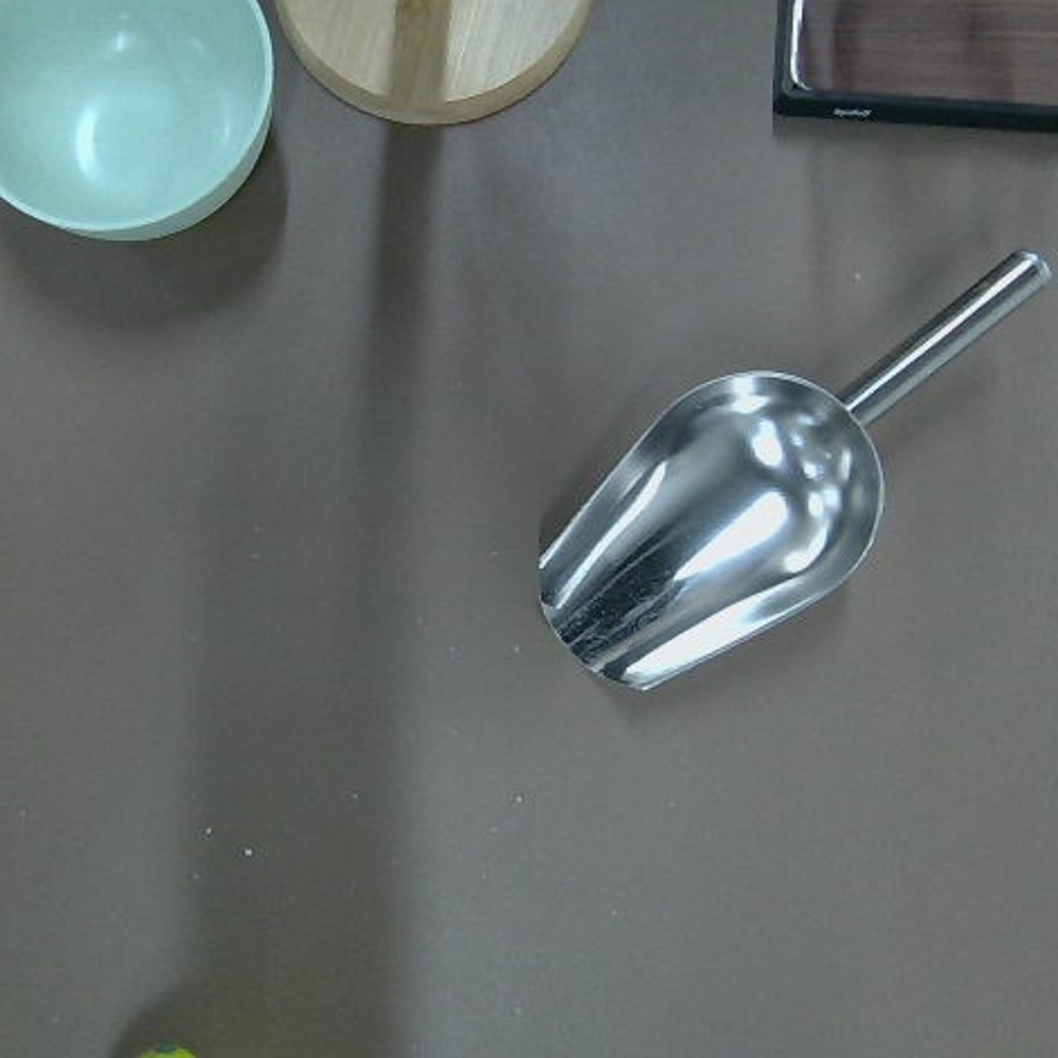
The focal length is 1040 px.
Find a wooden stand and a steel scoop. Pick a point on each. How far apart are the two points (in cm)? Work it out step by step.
Wooden stand: pixel (432, 52), depth ≈ 47.3 cm
Steel scoop: pixel (742, 508), depth ≈ 42.6 cm
Gap across the image ≈ 24.5 cm
Depth gap = 47.3 - 42.6 = 4.7 cm
Distance = sqrt(gap across the image^2 + depth gap^2) = sqrt(24.5^2 + 4.7^2) = 24.9 cm
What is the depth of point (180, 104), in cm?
47.2
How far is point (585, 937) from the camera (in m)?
0.435
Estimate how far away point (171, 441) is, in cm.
46.6
